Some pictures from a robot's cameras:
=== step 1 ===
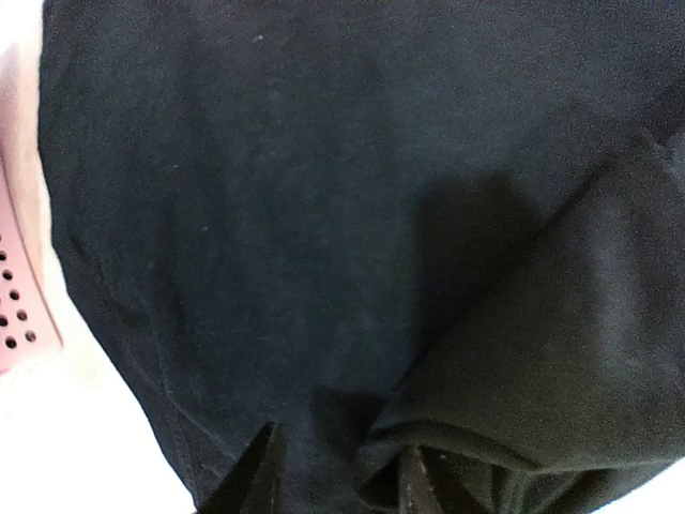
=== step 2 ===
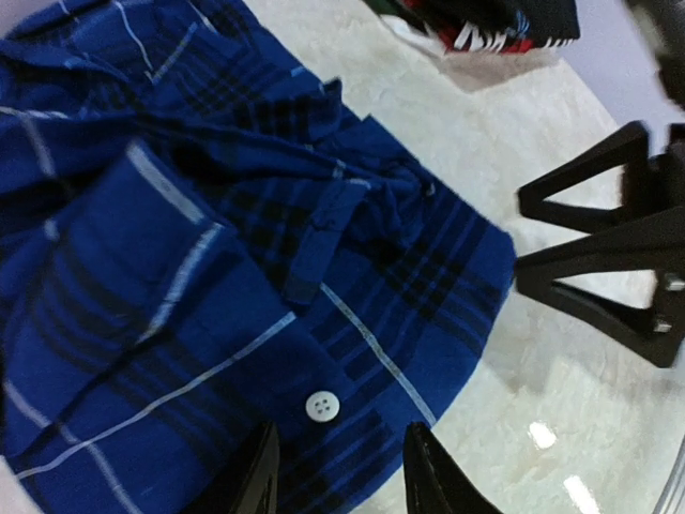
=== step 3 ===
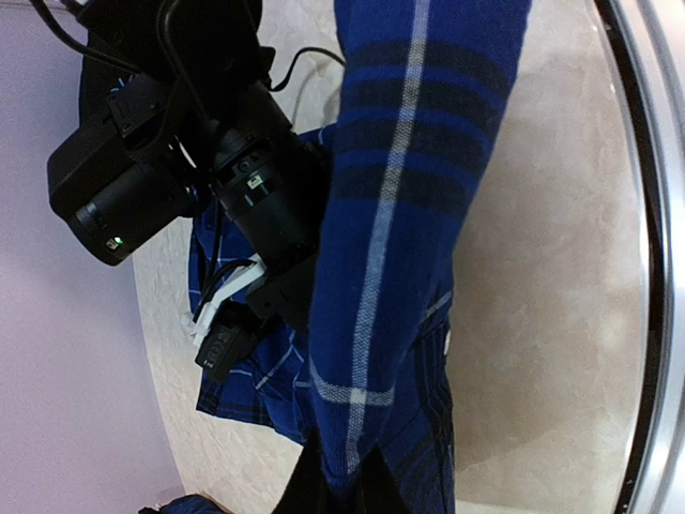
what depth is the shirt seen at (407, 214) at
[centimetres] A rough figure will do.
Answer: approximately 6 centimeters
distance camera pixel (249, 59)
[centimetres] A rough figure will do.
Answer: approximately 13 centimeters
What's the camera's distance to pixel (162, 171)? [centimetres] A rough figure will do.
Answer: approximately 15 centimeters
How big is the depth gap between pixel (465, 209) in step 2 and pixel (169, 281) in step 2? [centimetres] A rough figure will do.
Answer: approximately 10 centimeters
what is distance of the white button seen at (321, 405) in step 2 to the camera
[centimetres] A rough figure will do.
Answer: approximately 13 centimeters
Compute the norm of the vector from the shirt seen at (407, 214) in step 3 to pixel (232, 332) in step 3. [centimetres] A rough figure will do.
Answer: approximately 17 centimeters
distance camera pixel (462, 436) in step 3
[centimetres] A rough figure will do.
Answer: approximately 21 centimeters
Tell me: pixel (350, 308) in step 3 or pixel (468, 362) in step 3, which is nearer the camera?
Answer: pixel (350, 308) in step 3
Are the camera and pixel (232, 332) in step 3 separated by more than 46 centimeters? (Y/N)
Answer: N
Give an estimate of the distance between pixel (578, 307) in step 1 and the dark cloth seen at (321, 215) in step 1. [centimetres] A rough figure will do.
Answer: approximately 8 centimeters
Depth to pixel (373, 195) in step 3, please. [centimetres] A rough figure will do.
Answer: approximately 7 centimeters
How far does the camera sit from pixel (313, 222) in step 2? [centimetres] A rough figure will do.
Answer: approximately 11 centimeters
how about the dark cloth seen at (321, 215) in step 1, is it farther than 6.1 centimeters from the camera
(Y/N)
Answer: Y
